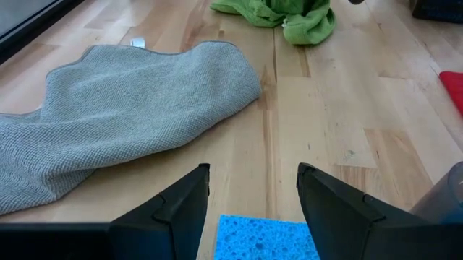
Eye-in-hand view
- What left-right shift would put the TCP in line with the sponge at column 264, row 237 (centimeters)? Return JSON. Count right as positive.
- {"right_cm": 1.1}
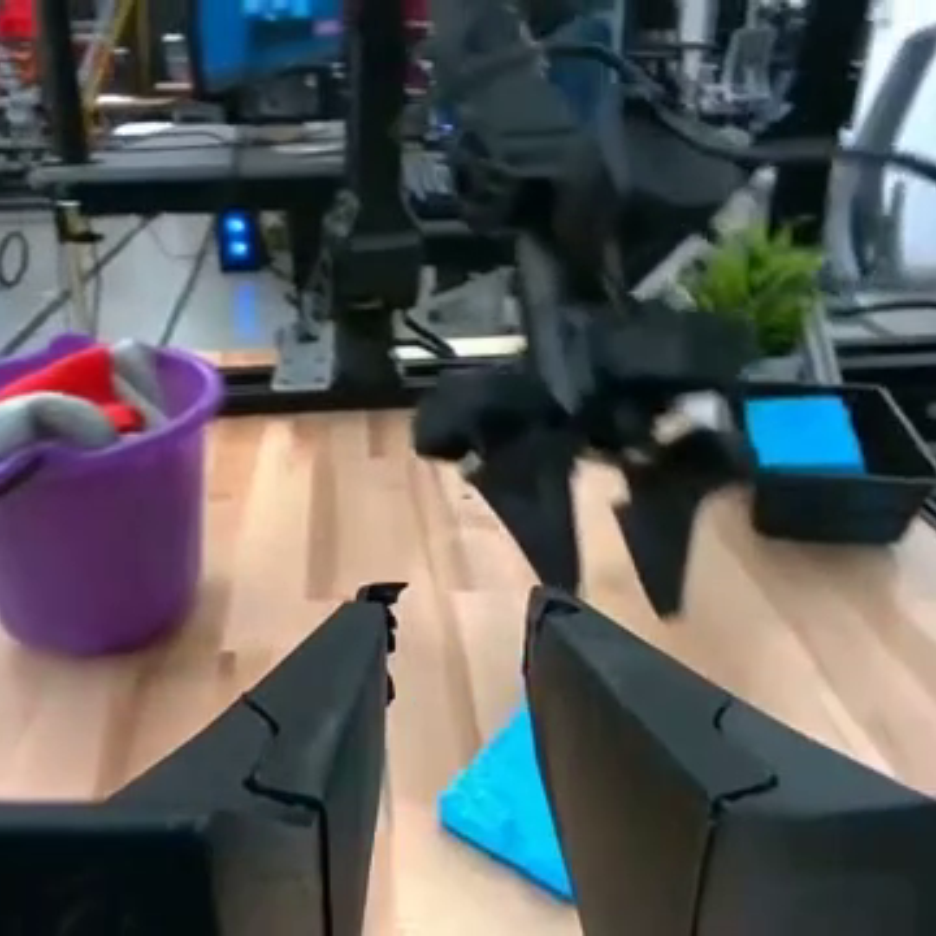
- What left-right shift would put the TCP in line with the grey cloth at column 146, row 383 (centimeters)? Return JSON. Use signs: + is right.
- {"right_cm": -14.3}
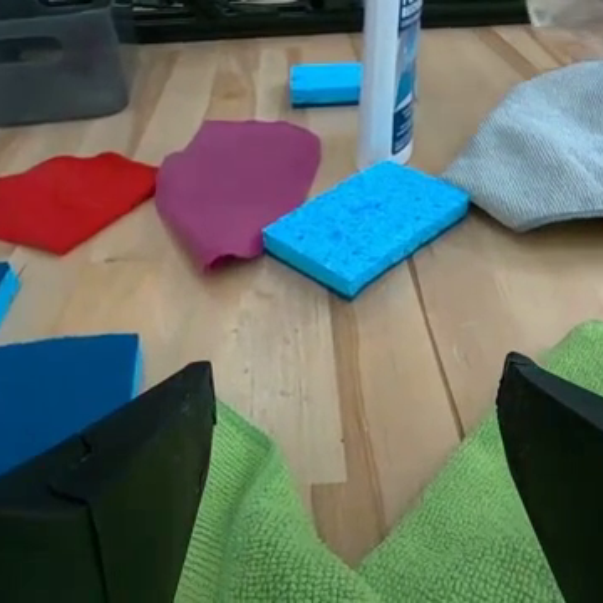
- What left-right shift would put the TCP in line with the cloth at column 426, row 556 (centimeters)? Return JSON. Positive means right.
- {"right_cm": 2.3}
